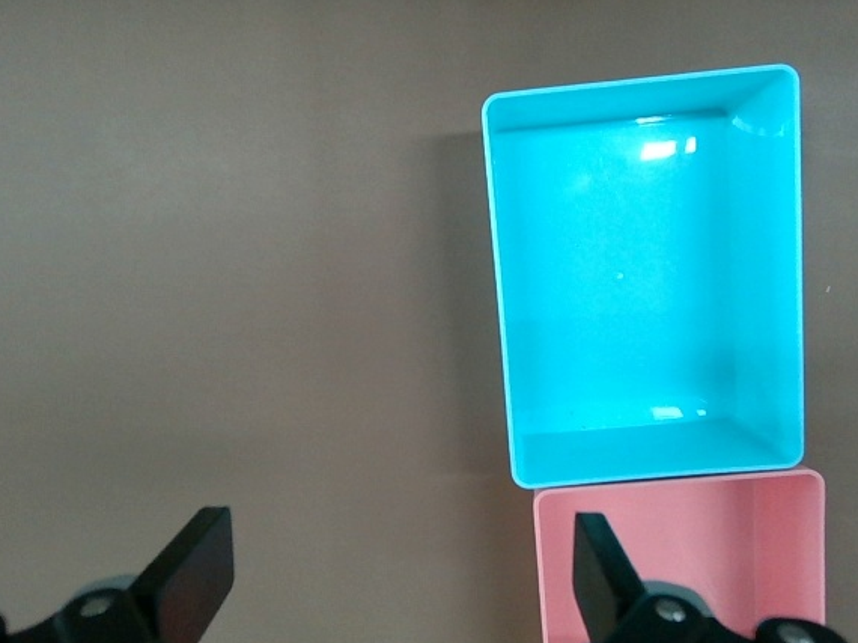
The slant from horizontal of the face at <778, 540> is 85°.
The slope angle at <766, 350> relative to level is 87°.
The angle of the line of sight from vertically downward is 10°.
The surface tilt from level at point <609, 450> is 88°.
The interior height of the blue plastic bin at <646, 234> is 99 mm.
